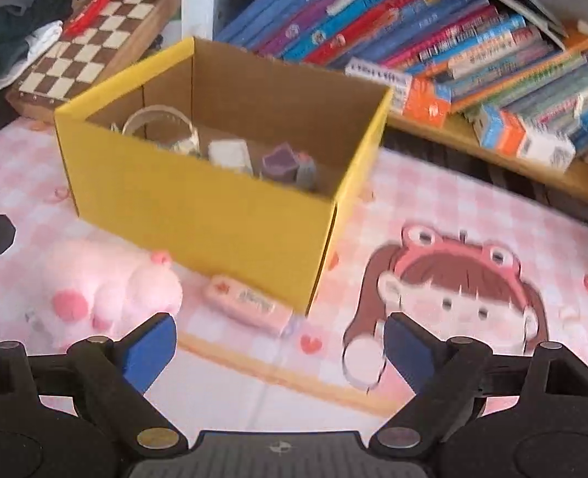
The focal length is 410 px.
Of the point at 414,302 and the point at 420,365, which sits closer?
the point at 420,365

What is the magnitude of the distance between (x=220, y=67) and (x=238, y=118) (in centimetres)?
6.7

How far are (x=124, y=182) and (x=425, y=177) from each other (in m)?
0.356

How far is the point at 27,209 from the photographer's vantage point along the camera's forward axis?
361 millimetres

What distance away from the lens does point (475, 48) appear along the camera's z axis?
18.69 inches

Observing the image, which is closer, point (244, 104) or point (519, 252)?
point (519, 252)

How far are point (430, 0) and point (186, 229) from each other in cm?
43.3

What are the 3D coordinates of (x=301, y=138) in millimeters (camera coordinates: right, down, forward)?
(9, -116, 465)

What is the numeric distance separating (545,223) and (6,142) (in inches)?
28.33

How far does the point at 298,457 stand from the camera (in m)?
0.054

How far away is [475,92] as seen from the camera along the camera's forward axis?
0.512 meters

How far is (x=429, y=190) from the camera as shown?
0.475 meters

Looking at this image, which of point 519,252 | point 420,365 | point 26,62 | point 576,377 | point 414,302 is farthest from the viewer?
point 26,62

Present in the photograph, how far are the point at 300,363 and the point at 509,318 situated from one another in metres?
0.210

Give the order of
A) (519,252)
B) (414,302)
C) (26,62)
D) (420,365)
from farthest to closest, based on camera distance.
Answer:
(26,62) → (519,252) → (414,302) → (420,365)

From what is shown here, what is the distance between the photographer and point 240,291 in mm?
312

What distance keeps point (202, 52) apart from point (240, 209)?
0.267m

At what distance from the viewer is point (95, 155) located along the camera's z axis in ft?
0.953

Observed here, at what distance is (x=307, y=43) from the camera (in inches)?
21.59

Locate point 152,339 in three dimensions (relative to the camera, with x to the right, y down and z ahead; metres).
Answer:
(-0.041, 0.029, 0.112)

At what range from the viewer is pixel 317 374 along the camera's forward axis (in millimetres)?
292

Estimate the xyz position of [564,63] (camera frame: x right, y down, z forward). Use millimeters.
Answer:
(374, -233, 434)

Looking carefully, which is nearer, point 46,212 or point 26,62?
point 46,212
